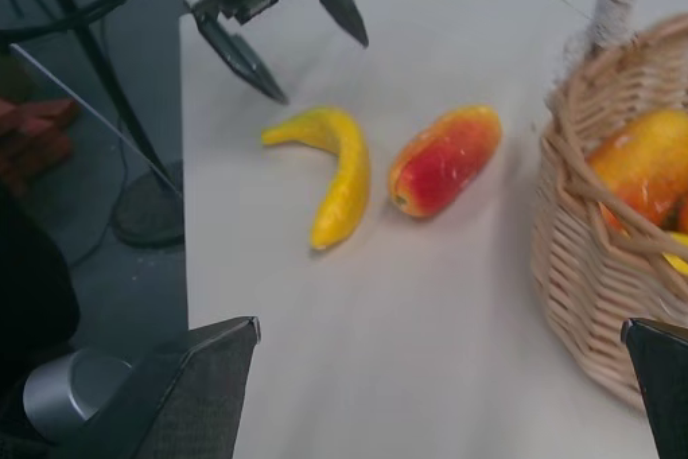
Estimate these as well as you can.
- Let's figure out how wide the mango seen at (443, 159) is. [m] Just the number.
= 0.044
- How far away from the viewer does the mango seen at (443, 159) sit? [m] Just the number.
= 0.323
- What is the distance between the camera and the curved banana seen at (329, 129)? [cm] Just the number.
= 38.0
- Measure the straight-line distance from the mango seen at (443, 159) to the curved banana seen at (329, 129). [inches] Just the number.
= 4.0
